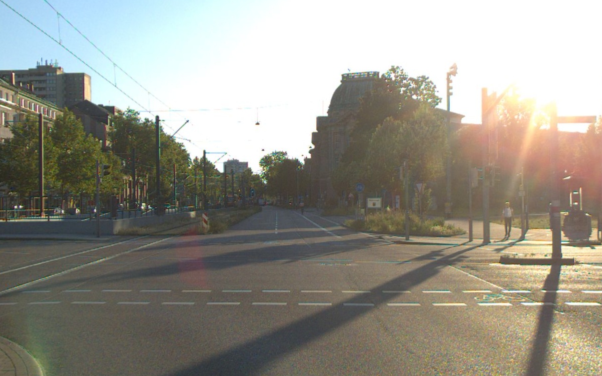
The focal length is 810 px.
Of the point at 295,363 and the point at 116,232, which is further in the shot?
the point at 116,232

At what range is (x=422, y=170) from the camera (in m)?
50.7

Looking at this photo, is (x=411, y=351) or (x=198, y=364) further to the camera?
(x=411, y=351)

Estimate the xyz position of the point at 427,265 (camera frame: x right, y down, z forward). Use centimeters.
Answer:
(312, 183, 1983)

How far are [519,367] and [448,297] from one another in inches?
227

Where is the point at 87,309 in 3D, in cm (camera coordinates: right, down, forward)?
(-310, 169, 1176)

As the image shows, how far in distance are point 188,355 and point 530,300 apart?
660 cm

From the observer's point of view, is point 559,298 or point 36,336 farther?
point 559,298

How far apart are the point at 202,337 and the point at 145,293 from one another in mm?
4901

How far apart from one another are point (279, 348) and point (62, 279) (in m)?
9.36

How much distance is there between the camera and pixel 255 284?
50.7ft

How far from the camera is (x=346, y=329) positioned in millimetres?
9933

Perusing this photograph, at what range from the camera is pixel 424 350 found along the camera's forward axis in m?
8.49

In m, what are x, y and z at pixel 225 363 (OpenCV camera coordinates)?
(-0.73, 1.61, 7.76)

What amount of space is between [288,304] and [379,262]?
29.2 feet

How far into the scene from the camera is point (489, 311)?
1150 centimetres

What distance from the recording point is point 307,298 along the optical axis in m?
13.0

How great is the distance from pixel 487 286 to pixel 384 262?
253 inches

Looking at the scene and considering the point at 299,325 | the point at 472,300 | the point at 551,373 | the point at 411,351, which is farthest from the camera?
the point at 472,300

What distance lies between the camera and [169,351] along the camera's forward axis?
8.34m

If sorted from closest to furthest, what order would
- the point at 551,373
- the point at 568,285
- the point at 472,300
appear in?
1. the point at 551,373
2. the point at 472,300
3. the point at 568,285

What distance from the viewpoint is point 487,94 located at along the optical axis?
1371 inches

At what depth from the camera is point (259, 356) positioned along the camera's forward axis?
8164mm
